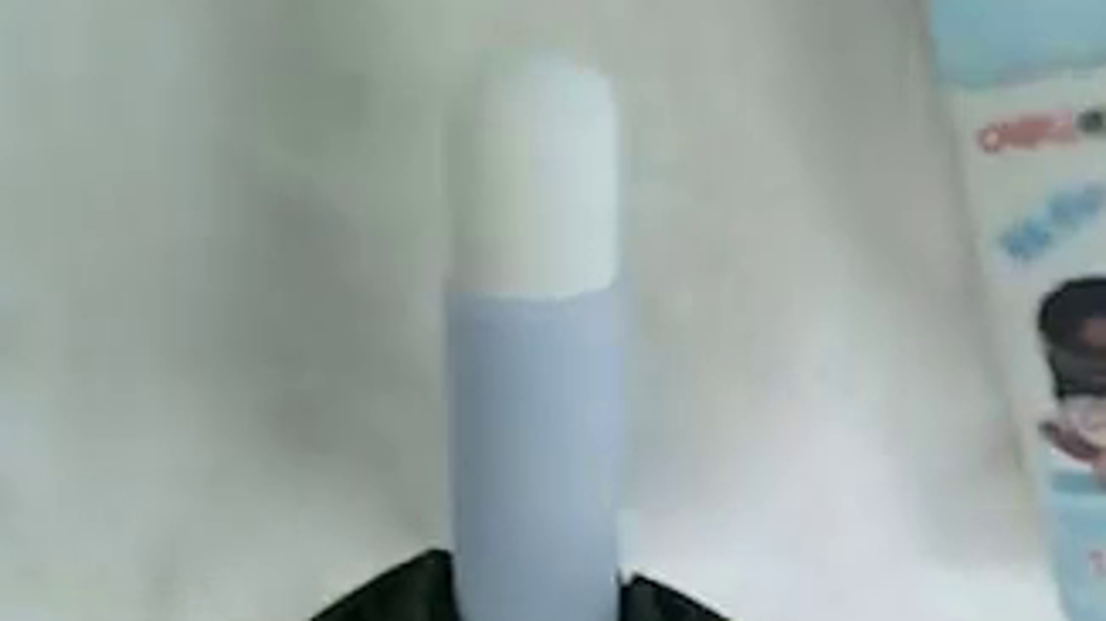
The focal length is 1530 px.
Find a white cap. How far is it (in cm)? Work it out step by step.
Position in the image: (534, 147)
Endpoints: (534, 59), (534, 296)
Size in pixels = 296 - 59 = 237 px
True size ≈ 1.9 cm
Depth = focal length × true size / size in pixels = 1530 × 1.9 / 237 = 12.3 cm
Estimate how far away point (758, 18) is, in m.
0.158
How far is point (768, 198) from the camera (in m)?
0.166
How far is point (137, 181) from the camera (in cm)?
16.0
